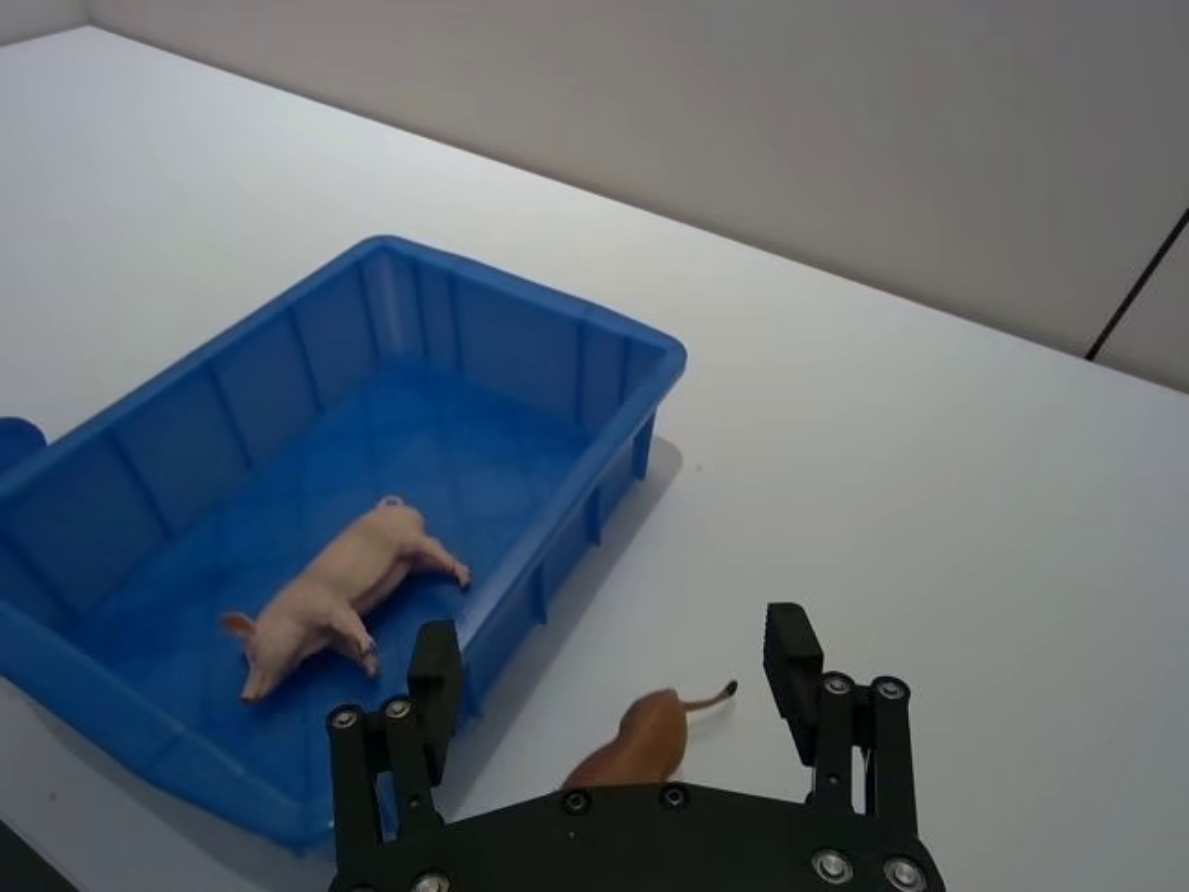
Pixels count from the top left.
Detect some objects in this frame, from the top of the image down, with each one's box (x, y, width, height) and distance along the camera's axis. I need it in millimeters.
- blue plastic object: [0, 236, 686, 611], 385 mm
- pink toy pig: [221, 496, 249, 206], 268 mm
- brown toy animal: [563, 680, 175, 110], 222 mm

